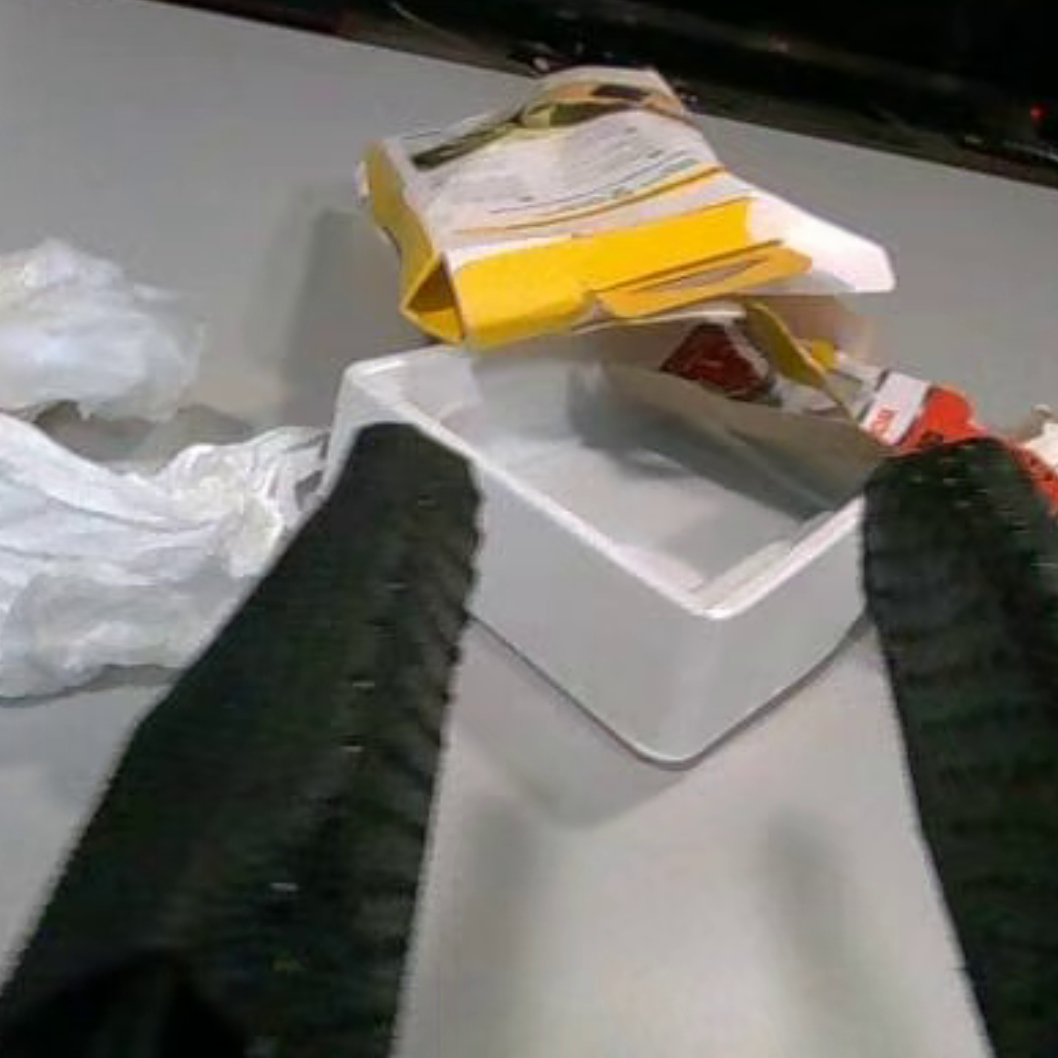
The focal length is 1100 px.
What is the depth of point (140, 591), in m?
0.179
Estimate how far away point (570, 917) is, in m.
0.157
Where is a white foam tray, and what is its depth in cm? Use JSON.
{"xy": [643, 608], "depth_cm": 18.0}
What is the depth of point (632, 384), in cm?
27.5
